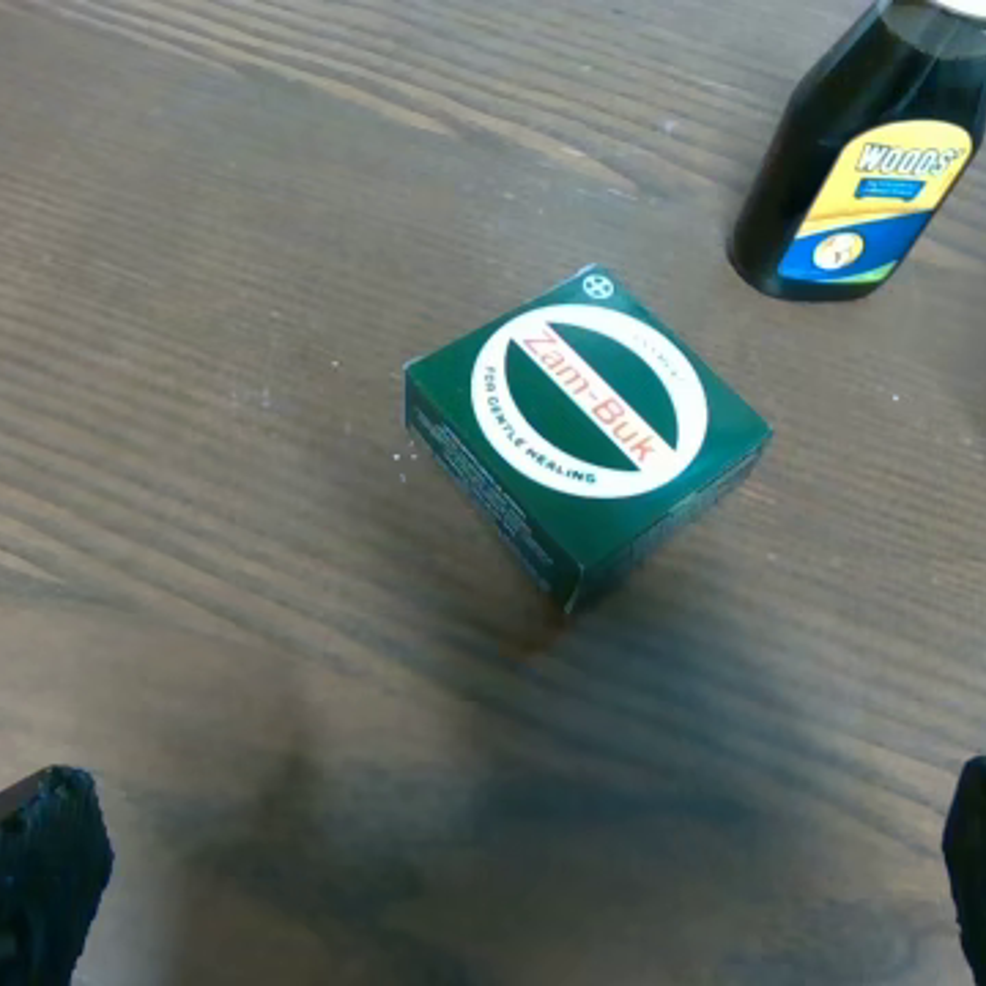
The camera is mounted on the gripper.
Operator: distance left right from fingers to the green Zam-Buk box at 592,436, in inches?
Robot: Right by 0.8 in.
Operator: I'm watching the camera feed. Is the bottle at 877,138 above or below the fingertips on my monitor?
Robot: Above.
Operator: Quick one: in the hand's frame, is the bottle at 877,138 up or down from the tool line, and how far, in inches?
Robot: Up by 2.2 in.
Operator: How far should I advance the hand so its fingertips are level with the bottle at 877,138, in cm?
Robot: 16.8 cm.
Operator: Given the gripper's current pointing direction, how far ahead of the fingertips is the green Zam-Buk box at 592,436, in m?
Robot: 0.118 m.
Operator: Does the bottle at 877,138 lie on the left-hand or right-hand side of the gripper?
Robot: Right.
